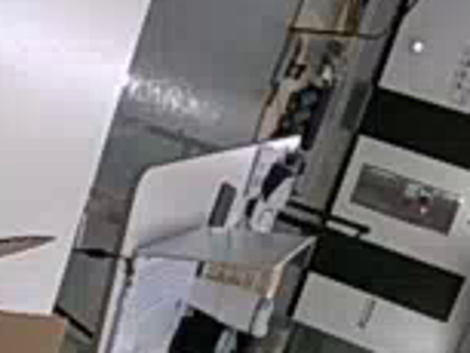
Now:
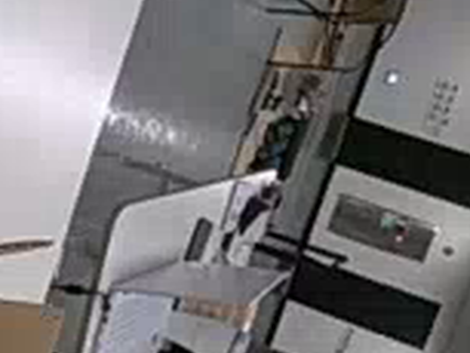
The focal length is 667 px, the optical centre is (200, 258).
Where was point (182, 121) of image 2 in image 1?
[205, 89]
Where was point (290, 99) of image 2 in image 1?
[313, 67]
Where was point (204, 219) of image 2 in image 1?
[227, 184]
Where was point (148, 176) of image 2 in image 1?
[170, 142]
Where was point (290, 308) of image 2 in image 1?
[312, 280]
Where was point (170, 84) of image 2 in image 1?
[192, 51]
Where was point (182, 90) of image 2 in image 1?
[204, 57]
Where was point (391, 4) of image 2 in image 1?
out of view
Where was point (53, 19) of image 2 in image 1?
out of view
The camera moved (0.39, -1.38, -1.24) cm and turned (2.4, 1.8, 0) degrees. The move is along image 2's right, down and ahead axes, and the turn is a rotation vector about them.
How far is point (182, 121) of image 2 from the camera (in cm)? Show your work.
Same point in image 1: (205, 89)
Lens distortion: small
With the camera's turn undone = (205, 89) rotated by (-2.4, -1.8, 0) degrees = (184, 118)
Shift in y = 118 − 121 = -3 px, too small to triangulate
Estimated depth ≈ 333.8 cm
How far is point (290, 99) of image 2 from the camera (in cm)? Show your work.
Same point in image 1: (313, 67)
Lens distortion: small
With the camera's turn undone = (313, 67) rotated by (-2.4, -1.8, 0) degrees = (290, 98)
Shift in y = 98 − 99 = -1 px, too small to triangulate
Estimated depth ≈ 512.5 cm
